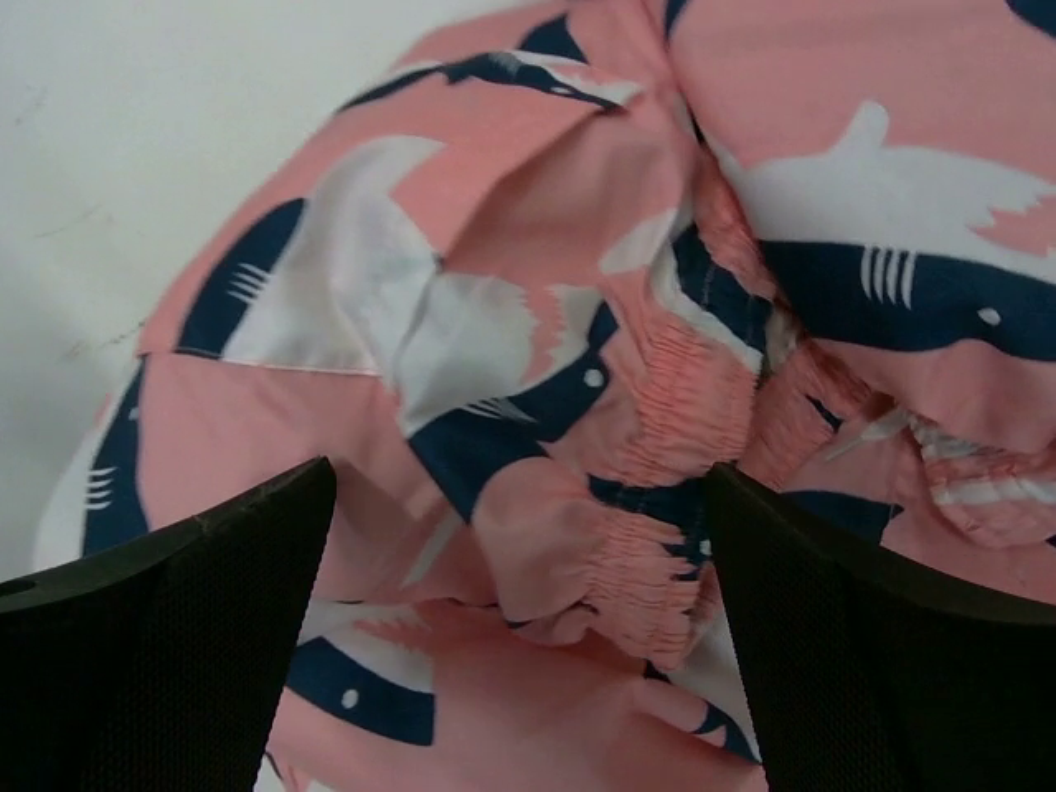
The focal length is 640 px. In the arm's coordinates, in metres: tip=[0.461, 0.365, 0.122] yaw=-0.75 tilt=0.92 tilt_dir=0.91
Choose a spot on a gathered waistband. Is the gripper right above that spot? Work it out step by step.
Gathered waistband: pixel (660, 421)
Going straight down, the gripper lands at: (516, 474)
Error right in the image ≈ 0.034 m
Error up in the image ≈ 0.012 m
Image right, in the arm's axes = (cos(yaw), sin(yaw)) = (cos(-0.75), sin(-0.75)) = (0.732, -0.682)
Image up, in the arm's axes = (-sin(yaw), cos(yaw)) = (0.682, 0.732)
Move = error right × image right + error up × image up = 0.034 × (0.732, -0.682) + 0.012 × (0.682, 0.732) = (0.033, -0.014) m
New position = tip + move = (0.461, 0.365) + (0.033, -0.014) = (0.494, 0.351) m
Length of the move = √(0.033² + (-0.014)²) = 0.036 m
Lined up (within 0.02 m)? 0.036 ≥ 0.02, so no
